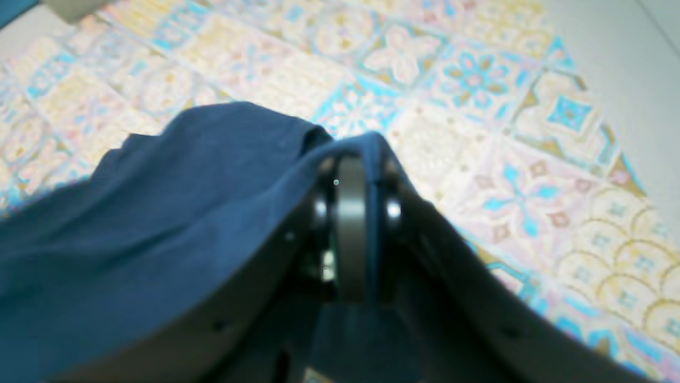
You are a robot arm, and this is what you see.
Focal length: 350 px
(1) Distance of the point at (411, 105) from the lens, in cm? A rough figure will do. Digits only.
Solution: 34
(2) What's the depth to the point at (504, 146), in cm? A rough figure will do. Digits only.
Solution: 29
(3) What's the straight distance from the point at (181, 6) over to the point at (411, 105), in cm? A rough figure will do. Digits only.
Solution: 44
(4) Find the depth of the point at (45, 61). (Unit: cm) A rough figure will do. Digits only.
Solution: 62
